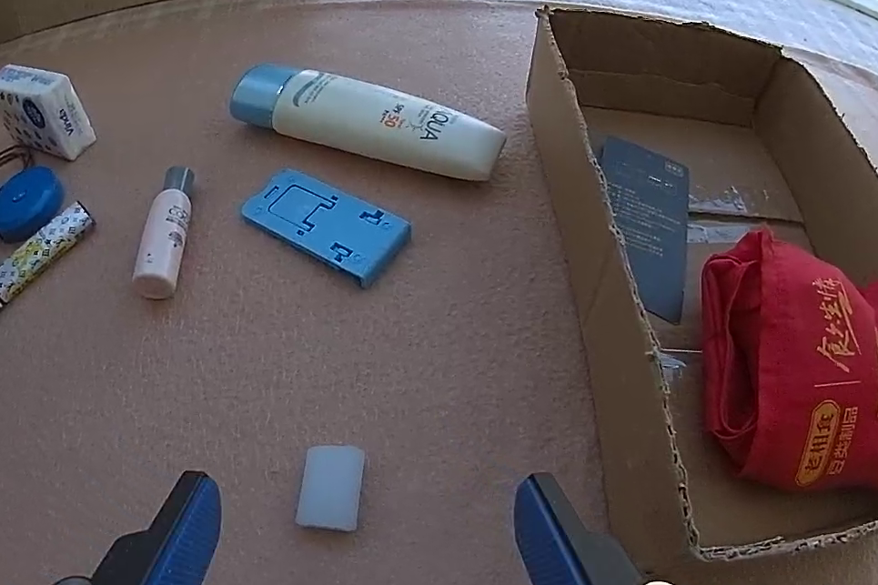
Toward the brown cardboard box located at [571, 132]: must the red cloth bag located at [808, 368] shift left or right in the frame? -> left
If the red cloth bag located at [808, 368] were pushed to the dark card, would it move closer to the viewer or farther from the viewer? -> farther
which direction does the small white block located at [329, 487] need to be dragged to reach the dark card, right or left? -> right
